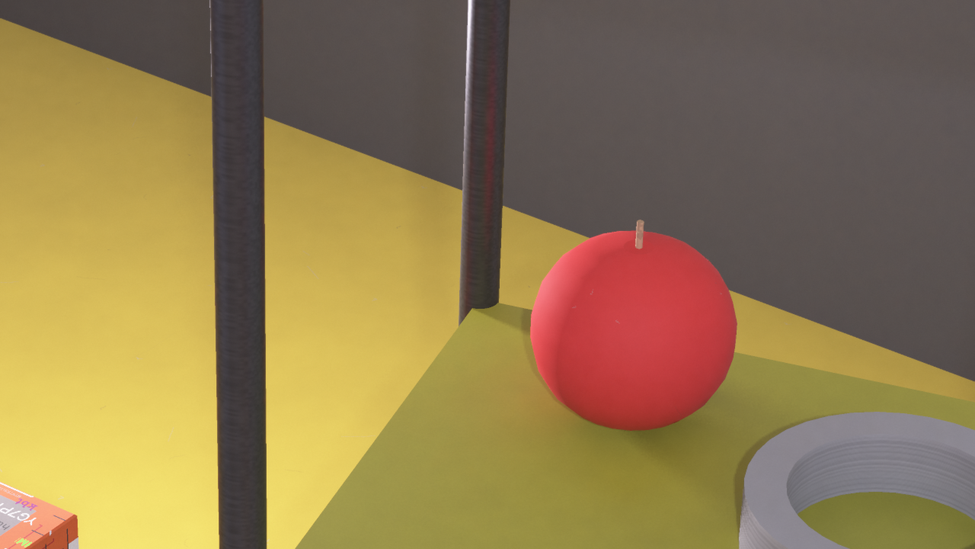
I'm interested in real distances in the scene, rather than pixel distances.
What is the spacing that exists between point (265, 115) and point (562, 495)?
94.4 centimetres

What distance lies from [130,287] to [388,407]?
19.9cm

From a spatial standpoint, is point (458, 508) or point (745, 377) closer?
point (458, 508)

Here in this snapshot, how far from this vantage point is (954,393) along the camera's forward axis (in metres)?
1.68

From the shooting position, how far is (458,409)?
3.553 feet

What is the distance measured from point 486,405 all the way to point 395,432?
0.04 meters

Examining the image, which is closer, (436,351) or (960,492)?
(960,492)

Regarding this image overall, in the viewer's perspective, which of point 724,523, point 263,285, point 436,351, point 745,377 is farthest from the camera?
point 436,351

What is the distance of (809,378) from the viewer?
3.638 ft

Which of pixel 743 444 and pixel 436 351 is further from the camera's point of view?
pixel 436 351

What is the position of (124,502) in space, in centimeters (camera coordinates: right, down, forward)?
(-18.9, 11.9, 155.6)

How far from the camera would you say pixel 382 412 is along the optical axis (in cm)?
164.0

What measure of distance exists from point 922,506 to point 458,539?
0.16 meters

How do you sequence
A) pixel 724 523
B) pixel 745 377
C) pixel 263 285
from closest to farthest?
pixel 263 285 → pixel 724 523 → pixel 745 377

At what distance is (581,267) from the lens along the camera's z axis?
104.9 centimetres

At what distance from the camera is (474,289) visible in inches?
44.96

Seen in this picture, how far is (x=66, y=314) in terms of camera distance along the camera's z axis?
1721 mm

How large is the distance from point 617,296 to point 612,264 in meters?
0.01

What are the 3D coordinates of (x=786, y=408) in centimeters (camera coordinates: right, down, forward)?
(10.9, 4.9, 109.0)

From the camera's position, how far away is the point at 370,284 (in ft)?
5.78

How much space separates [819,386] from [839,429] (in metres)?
0.07

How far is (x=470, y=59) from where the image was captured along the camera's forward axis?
109.7 centimetres

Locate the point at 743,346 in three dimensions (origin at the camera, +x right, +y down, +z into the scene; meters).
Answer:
(0.147, 0.041, 1.713)
